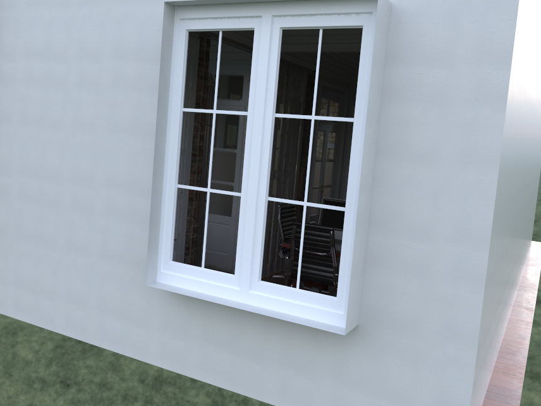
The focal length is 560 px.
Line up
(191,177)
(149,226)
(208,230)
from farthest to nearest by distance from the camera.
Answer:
(208,230)
(191,177)
(149,226)

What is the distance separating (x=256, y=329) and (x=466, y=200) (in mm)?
1649

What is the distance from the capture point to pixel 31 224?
487 centimetres

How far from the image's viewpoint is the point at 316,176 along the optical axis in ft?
28.0

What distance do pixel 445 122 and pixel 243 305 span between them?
5.65 ft

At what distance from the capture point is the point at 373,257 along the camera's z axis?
138 inches

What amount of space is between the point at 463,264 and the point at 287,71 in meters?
4.46

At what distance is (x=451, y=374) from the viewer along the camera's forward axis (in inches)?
131

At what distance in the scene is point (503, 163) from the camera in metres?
3.36

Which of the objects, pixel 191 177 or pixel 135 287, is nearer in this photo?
pixel 135 287

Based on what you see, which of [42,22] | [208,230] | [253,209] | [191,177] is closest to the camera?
[253,209]

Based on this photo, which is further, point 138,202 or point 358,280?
point 138,202

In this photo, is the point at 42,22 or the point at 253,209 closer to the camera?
the point at 253,209

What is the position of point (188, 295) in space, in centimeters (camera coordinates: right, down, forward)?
(-57, 63, 385)

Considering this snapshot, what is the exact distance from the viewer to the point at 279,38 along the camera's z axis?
11.7 feet

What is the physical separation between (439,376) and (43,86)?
3.81m

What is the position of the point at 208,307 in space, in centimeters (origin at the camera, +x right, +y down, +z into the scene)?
(-45, 76, 408)

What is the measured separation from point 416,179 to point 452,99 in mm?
502

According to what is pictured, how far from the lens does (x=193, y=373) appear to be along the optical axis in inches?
164

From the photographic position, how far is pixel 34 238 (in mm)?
4867

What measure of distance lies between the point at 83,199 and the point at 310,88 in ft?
13.5

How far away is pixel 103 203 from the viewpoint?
448 centimetres

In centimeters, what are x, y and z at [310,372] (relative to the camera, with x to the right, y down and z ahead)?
(26, 112, 375)
